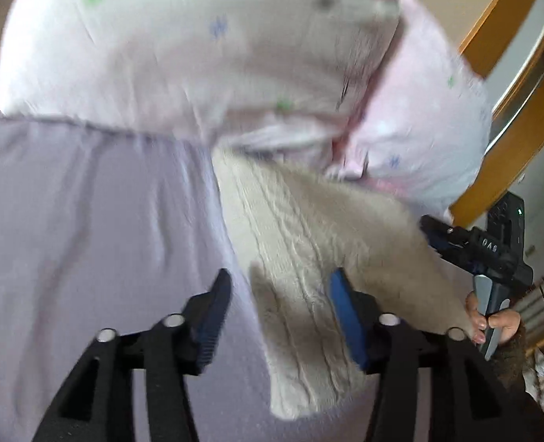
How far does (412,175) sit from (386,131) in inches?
4.94

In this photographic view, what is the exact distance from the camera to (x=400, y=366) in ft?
0.174

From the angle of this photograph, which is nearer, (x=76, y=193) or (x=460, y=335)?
(x=460, y=335)

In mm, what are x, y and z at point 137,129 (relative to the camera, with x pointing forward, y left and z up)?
(224, 149, 100)

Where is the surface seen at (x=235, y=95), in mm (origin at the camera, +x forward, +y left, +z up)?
(235, 40, 134)

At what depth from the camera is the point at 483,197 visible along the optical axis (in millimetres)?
1349

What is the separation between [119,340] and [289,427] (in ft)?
0.436

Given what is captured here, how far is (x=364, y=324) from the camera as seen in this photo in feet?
0.254

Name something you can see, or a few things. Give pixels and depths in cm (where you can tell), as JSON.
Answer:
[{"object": "lilac bedsheet", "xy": [87, 214], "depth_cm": 15.0}, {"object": "cream cable-knit garment", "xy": [303, 257]}]

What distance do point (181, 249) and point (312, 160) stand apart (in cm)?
23.8

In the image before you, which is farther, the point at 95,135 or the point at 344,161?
the point at 344,161

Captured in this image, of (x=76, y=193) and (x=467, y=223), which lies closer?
(x=76, y=193)

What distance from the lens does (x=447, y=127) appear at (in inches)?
13.05

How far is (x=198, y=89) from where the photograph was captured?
0.215 m

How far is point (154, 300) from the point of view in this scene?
0.144 m

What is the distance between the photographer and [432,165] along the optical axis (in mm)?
386

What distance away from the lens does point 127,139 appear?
219mm

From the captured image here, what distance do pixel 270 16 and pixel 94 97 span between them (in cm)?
19.8
